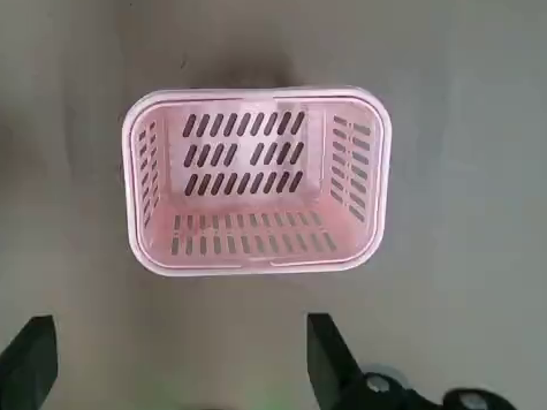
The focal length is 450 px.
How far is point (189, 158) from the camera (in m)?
0.612
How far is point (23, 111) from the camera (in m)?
0.592
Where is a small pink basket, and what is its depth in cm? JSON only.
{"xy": [250, 182], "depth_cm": 62.1}
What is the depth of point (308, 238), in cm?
53.7
